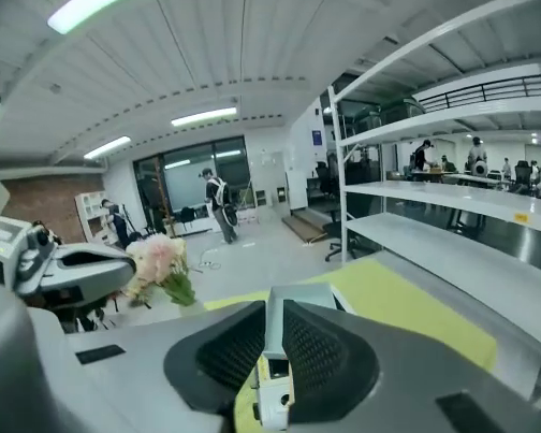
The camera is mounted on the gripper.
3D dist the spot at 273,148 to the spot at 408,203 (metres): 3.76
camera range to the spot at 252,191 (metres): 4.53
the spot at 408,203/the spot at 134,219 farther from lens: spot at 134,219
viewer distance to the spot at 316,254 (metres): 2.39
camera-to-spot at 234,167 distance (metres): 4.52
